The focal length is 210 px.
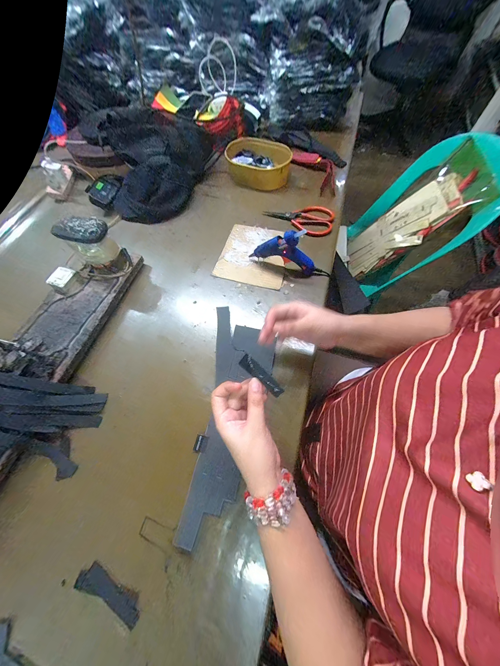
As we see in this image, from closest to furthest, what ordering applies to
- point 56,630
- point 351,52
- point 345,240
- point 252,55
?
point 56,630
point 351,52
point 252,55
point 345,240

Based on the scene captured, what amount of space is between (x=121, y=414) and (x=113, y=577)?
0.680ft

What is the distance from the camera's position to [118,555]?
0.292 metres

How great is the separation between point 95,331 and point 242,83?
846mm

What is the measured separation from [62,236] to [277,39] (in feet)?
2.383

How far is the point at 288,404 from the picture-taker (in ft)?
1.215

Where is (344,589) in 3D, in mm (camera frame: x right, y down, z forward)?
(98, 267, 221)

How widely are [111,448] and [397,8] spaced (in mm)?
2704

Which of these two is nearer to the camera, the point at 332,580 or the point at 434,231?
the point at 332,580

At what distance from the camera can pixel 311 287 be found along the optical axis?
458 millimetres

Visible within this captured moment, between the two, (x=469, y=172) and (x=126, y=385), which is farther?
(x=469, y=172)

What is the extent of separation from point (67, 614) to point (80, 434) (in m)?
0.210

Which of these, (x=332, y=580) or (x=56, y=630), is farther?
(x=56, y=630)

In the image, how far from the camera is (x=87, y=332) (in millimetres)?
408

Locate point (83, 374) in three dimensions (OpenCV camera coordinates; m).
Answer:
(-0.301, 0.075, 0.384)

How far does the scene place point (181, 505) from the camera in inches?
12.16

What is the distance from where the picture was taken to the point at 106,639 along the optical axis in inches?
10.08

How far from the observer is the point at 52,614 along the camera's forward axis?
266mm

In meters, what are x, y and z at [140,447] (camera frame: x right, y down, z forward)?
(-0.182, 0.191, 0.353)

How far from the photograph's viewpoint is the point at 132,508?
0.314 metres

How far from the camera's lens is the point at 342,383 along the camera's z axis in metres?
0.461

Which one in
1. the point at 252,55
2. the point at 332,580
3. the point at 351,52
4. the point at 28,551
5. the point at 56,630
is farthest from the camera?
the point at 252,55

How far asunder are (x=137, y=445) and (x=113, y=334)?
8.60 inches
